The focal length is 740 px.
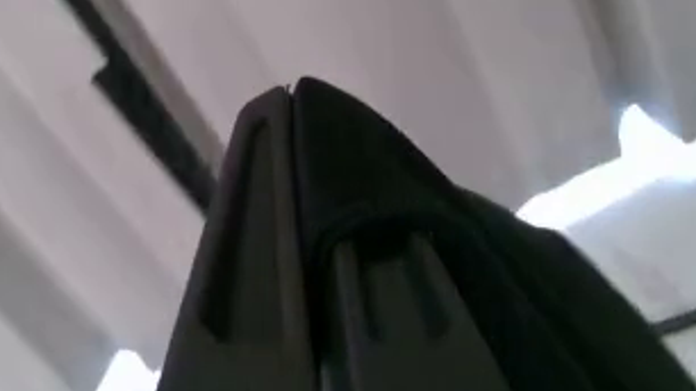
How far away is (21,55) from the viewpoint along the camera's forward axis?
98.5cm

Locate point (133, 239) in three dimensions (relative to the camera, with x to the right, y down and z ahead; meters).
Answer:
(-0.365, 0.077, 1.225)

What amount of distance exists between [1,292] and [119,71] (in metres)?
0.81

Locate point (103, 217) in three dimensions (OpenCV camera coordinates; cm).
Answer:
(-40.4, 3.8, 118.3)

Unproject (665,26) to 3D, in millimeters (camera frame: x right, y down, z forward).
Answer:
(443, -242, 1109)

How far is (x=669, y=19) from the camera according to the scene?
1.10 m

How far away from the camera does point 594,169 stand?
125.7 centimetres

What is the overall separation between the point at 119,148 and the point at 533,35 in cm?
63.2

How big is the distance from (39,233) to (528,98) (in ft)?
2.65

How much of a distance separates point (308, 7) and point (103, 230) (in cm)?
51.5

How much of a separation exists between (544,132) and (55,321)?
2.940 feet

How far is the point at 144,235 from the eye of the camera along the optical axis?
1.22 m

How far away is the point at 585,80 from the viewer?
3.779 feet

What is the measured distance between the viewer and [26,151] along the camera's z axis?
108.2 centimetres

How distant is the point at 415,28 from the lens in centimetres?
104.5

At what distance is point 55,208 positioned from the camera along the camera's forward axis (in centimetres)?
115.7

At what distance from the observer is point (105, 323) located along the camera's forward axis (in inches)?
52.94
